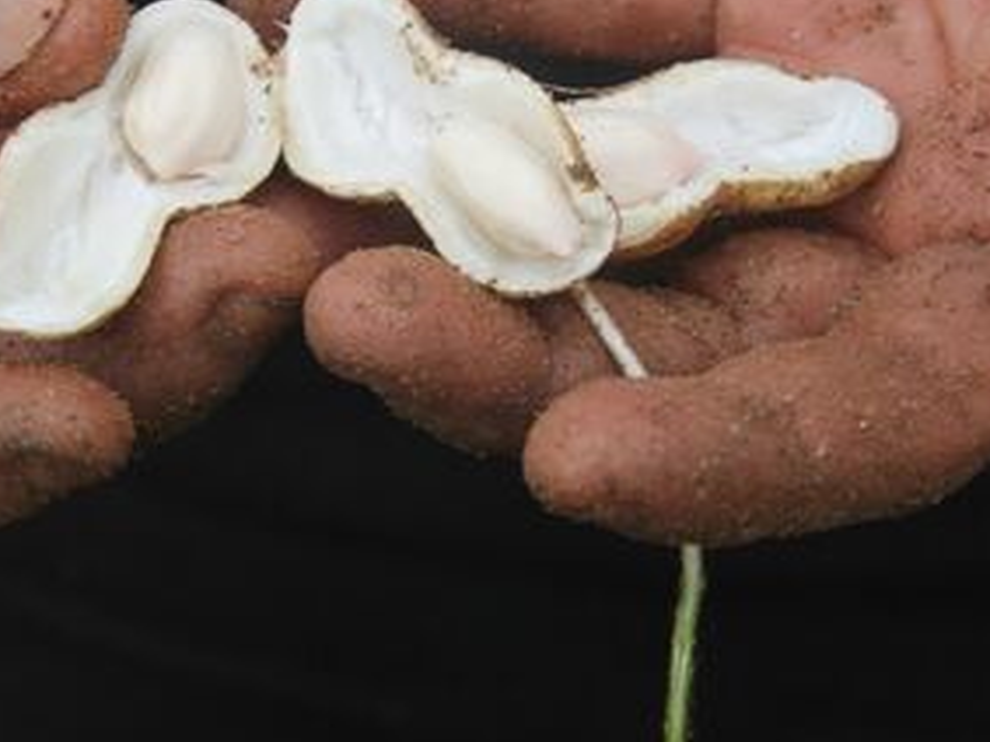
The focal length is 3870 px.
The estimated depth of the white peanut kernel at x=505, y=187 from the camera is 34 cm.
